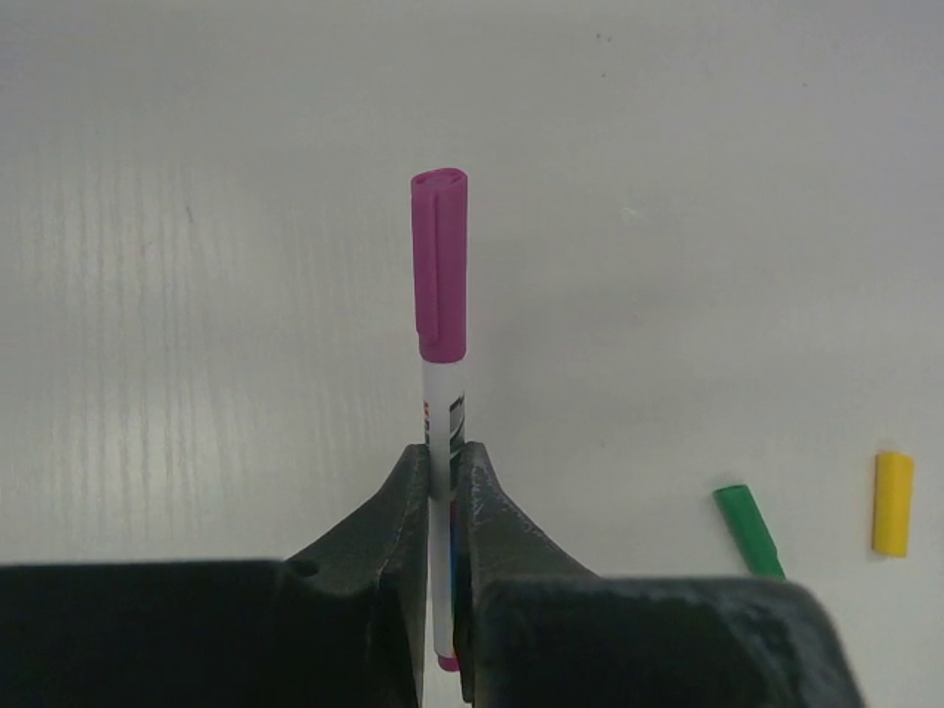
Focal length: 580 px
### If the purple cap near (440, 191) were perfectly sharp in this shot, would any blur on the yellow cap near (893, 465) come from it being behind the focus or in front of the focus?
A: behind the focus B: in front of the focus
A

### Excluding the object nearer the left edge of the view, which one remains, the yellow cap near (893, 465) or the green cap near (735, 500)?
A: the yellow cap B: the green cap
A

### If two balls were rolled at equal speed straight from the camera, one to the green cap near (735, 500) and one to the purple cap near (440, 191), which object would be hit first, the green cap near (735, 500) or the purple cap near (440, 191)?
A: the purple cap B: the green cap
A

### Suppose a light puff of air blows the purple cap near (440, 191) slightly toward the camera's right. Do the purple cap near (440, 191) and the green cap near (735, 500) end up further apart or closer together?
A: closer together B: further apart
A

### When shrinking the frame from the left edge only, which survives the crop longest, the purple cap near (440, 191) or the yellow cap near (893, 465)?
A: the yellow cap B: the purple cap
A

